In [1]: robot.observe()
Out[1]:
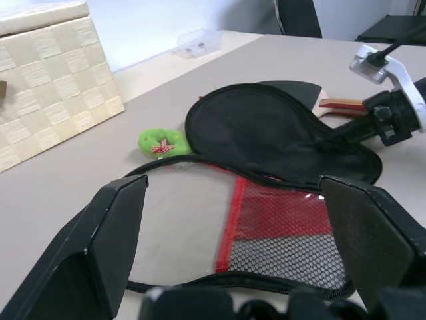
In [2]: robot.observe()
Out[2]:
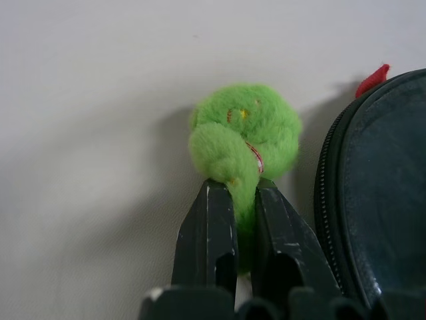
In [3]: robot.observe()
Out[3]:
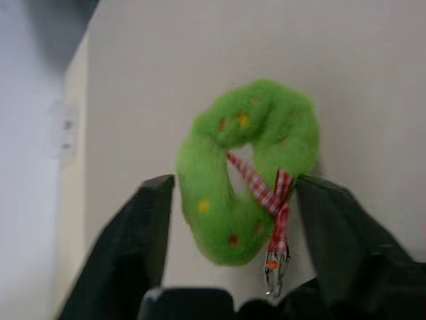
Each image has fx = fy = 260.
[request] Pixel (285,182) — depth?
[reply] about 4.0 inches
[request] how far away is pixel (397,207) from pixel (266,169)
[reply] about 2.0 inches
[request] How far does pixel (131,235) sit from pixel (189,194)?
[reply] about 1.7 inches
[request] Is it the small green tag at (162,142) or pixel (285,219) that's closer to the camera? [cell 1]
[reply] pixel (285,219)
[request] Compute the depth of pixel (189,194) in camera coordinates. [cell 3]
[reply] about 4.2 inches
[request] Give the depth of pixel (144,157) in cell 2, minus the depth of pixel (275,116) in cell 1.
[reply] -11.2 inches
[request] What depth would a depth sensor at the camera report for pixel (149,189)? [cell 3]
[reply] about 3.4 inches
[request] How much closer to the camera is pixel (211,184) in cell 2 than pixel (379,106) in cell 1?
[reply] 7.7 inches
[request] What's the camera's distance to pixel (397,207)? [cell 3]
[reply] about 3.9 inches
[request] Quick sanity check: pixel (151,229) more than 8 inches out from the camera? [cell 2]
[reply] no
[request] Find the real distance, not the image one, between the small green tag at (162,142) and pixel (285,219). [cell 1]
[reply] about 7.8 inches
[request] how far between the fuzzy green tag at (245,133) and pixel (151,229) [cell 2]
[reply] about 2.0 inches
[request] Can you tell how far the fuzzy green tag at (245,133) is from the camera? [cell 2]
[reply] about 3.8 inches
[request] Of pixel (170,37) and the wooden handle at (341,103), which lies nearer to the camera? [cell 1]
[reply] the wooden handle at (341,103)
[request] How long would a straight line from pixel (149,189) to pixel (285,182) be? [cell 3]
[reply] about 2.0 inches
